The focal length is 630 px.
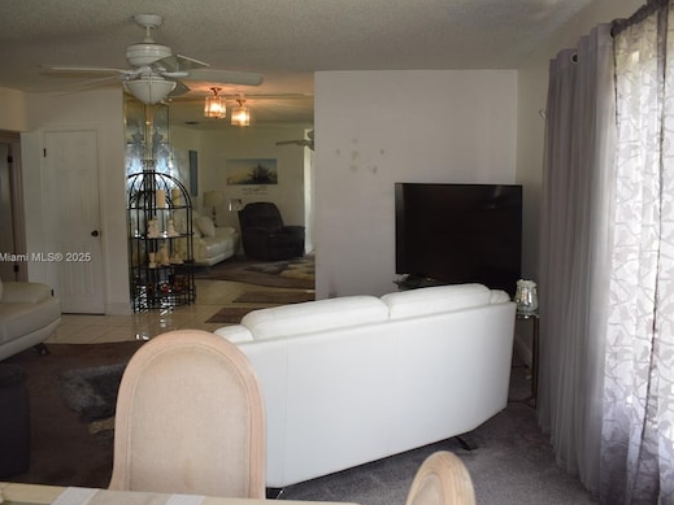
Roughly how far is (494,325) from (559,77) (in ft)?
4.59

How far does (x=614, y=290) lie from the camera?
280 cm

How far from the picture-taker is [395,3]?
3.51 meters

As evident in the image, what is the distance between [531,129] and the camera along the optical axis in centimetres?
512

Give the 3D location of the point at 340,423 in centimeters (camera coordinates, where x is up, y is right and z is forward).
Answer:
(-78, 2, 288)

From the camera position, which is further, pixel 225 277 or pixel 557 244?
pixel 225 277

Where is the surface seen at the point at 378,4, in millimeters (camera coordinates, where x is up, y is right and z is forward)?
(1375, 230, 3531)

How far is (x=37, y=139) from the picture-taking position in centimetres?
704

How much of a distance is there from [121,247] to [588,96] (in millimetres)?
5366

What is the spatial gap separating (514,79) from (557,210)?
2633mm

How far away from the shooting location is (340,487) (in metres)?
3.02

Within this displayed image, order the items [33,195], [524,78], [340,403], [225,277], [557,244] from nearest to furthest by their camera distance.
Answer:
[340,403] < [557,244] < [524,78] < [33,195] < [225,277]

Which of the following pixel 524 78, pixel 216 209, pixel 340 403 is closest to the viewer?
pixel 340 403

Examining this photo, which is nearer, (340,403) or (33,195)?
(340,403)

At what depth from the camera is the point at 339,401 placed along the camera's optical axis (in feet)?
9.33

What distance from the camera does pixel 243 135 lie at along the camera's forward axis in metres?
12.1

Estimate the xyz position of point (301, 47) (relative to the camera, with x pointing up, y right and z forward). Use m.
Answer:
(1.51, -0.26, 4.68)

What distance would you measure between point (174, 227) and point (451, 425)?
5.30 m

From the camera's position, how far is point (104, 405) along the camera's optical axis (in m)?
4.19

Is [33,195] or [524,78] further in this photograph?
[33,195]

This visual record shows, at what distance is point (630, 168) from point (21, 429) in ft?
10.4

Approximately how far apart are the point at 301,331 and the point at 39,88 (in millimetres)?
5312

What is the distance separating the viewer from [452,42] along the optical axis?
14.8 feet
